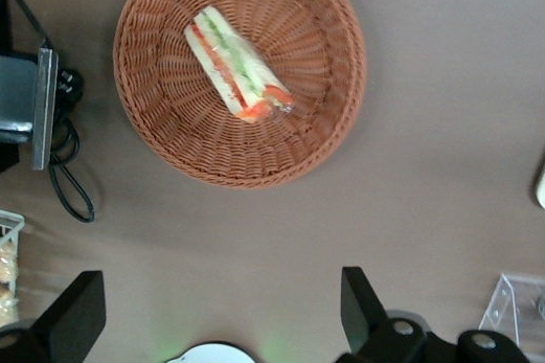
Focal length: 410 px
| the sandwich at (237,66) width (real) | 59 millimeters |
| closer: the sandwich at (237,66) or the basket at (168,141) | The sandwich |
